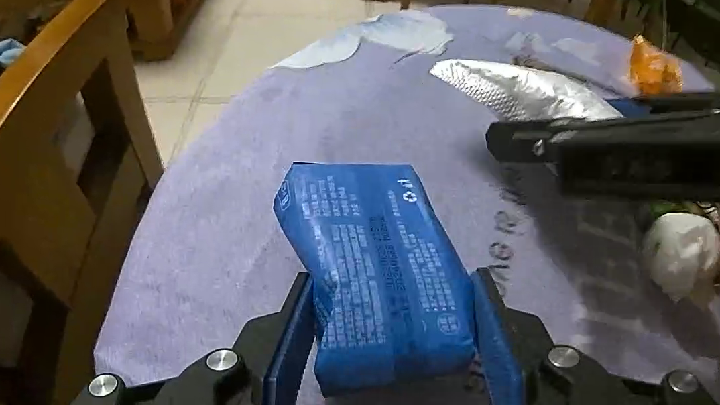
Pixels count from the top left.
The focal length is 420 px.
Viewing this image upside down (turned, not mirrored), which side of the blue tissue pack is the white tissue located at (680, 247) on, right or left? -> left
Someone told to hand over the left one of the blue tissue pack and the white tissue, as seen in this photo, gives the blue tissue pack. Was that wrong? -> no
